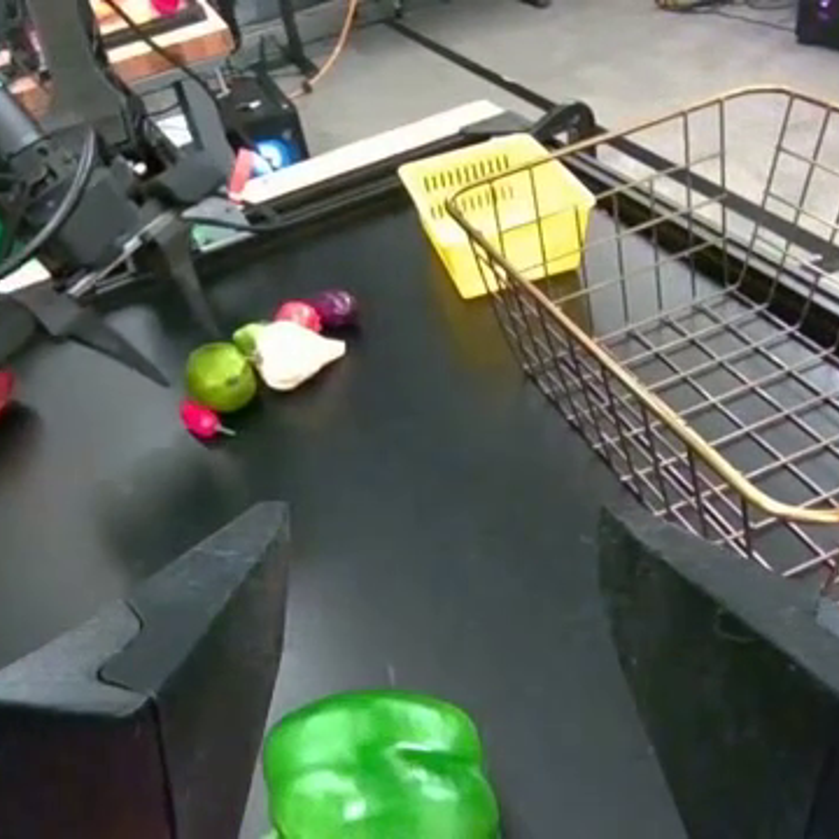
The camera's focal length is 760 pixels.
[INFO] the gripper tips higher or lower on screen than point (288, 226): lower
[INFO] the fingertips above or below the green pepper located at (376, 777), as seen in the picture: above
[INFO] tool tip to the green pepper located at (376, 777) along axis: 3.4 in
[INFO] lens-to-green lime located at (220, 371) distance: 19.5 in
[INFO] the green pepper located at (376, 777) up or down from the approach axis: down
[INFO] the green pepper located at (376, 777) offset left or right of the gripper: left by 0.6 in
